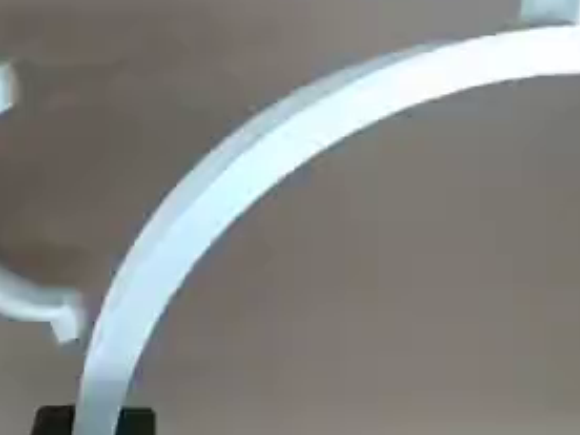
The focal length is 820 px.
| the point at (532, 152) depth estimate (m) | 0.411 |
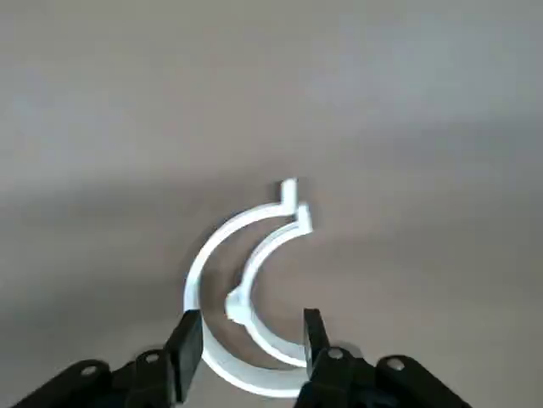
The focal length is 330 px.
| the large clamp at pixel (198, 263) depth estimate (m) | 0.262 |
